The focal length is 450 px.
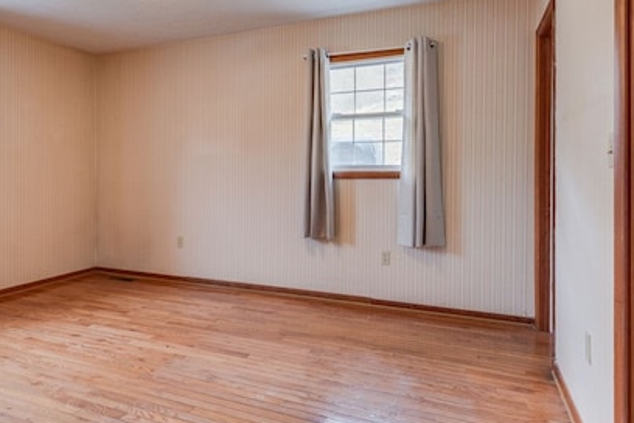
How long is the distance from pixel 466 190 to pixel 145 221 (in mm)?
3312

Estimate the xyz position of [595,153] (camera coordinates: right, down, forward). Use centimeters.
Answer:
(106, -23, 188)

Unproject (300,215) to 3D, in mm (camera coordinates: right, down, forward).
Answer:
(-170, 25, 4259)

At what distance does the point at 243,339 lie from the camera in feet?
10.4

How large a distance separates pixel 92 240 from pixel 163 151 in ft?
4.68

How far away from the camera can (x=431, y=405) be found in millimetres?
2393

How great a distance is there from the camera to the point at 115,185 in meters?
5.01

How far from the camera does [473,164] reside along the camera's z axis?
377cm

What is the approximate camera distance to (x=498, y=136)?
12.1ft

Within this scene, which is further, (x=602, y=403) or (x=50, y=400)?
(x=50, y=400)

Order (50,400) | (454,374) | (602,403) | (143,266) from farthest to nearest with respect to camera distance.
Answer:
(143,266)
(454,374)
(50,400)
(602,403)

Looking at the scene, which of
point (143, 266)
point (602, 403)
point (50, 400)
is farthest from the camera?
point (143, 266)

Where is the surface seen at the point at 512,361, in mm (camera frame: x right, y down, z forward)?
(1151, 889, 2973)

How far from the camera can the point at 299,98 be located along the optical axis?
165 inches

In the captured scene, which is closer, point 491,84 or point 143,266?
point 491,84

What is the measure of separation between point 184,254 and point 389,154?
7.77 ft

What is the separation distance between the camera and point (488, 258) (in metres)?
3.77

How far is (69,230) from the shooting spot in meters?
4.76

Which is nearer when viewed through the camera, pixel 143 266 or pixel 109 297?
pixel 109 297

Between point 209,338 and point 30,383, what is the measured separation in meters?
1.13

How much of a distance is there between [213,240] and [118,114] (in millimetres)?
1878

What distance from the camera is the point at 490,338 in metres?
3.38

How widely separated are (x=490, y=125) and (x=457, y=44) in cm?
70
